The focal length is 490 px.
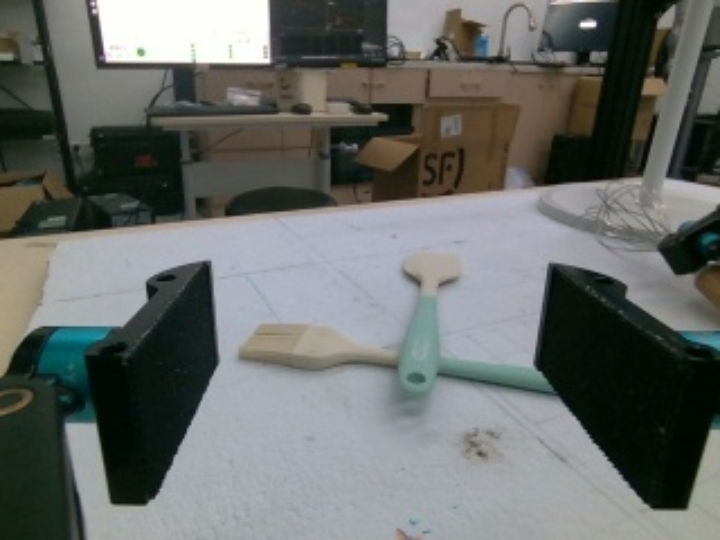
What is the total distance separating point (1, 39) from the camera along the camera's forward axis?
2.281 meters

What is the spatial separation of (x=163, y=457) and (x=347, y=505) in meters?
0.108

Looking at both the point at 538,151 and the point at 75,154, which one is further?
the point at 538,151

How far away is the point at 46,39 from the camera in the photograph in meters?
2.276

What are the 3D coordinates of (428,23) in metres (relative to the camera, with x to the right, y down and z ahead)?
(0.441, -1.602, 3.193)

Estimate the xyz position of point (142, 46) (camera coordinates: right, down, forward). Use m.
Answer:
(-0.708, -0.729, 1.541)

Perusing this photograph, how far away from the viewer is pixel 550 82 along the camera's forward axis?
3263 millimetres

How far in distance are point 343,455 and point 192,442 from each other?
60 millimetres

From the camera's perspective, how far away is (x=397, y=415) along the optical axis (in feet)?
0.686

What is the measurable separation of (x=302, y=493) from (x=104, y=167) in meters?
2.793

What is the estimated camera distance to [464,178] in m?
1.995

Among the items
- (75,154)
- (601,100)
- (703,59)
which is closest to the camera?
(601,100)

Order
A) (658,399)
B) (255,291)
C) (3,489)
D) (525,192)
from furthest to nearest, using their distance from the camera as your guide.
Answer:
(525,192)
(255,291)
(658,399)
(3,489)

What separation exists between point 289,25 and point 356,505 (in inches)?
77.42

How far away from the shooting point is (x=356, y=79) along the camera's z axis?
271.6cm

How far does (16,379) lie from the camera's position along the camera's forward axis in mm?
63

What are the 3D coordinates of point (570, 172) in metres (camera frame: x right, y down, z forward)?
(1.300, -0.608, 3.105)

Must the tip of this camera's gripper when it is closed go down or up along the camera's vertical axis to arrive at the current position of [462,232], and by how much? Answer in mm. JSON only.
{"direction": "up", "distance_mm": 41}

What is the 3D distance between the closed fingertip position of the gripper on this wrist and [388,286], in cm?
22.0

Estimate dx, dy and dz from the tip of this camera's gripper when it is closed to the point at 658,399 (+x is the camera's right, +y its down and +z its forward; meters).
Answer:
(0.040, 0.011, -0.042)

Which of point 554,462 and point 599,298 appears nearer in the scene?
point 599,298

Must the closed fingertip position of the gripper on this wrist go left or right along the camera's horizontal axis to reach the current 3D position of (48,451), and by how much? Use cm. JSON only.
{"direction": "left", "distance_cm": 3.6}

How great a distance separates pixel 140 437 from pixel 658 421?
7.4 cm

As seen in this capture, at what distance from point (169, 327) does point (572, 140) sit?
3.378 meters

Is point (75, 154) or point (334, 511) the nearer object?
point (334, 511)

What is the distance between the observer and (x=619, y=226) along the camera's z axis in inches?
17.68

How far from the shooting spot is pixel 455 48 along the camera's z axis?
320.3 centimetres
